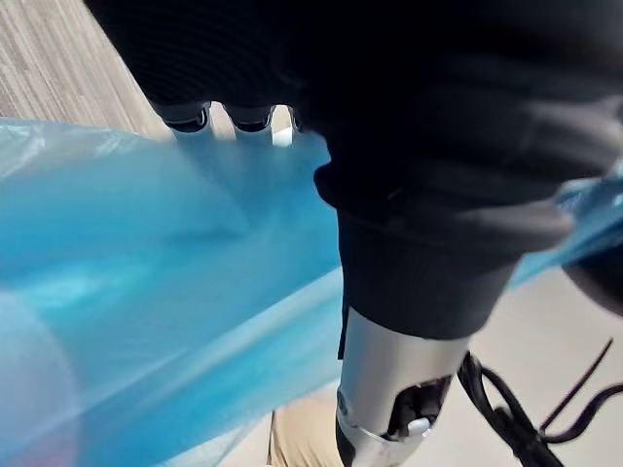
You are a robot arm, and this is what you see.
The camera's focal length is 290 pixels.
Guess how far the surface at (570, 170) is from the lens. (in m) Answer: 0.059
Guess how far the surface at (378, 271) is from the lens. (in m) Answer: 0.089
Guess how far the surface at (381, 408) is from the lens. (in m) Answer: 0.116
Guess how far the surface at (395, 406) is from the lens. (in m) Answer: 0.113
Guess how far the surface at (186, 91) is from the lens. (in m) Answer: 0.079
Guess how far the surface at (346, 248) is from the lens. (in m) Answer: 0.092
